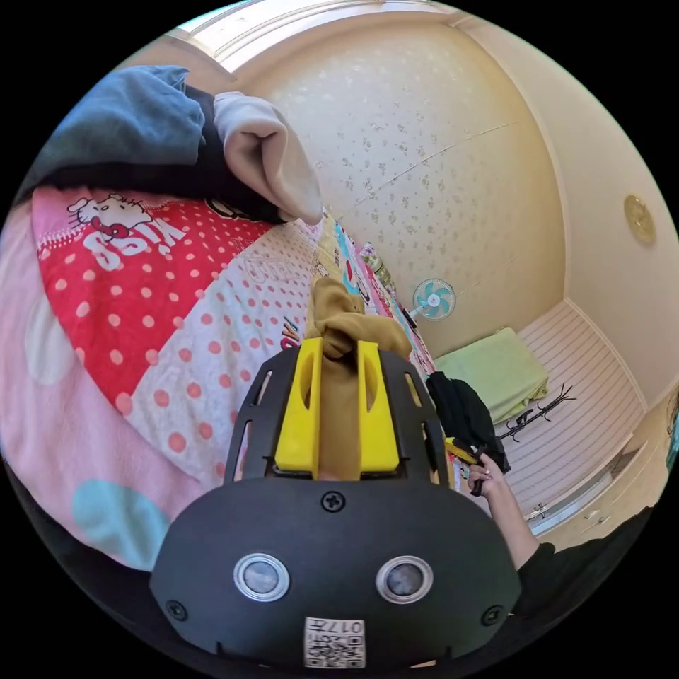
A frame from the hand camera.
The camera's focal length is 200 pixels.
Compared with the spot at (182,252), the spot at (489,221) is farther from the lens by 1.3 m.
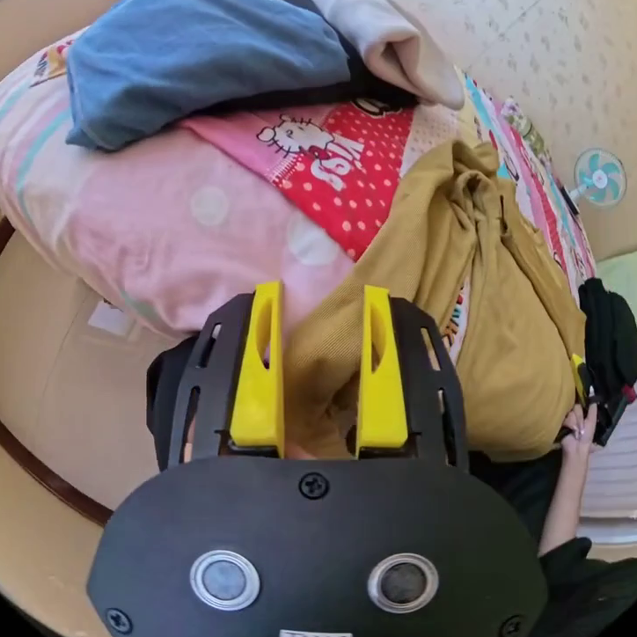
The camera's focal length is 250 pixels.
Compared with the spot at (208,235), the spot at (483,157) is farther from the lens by 0.1 m.
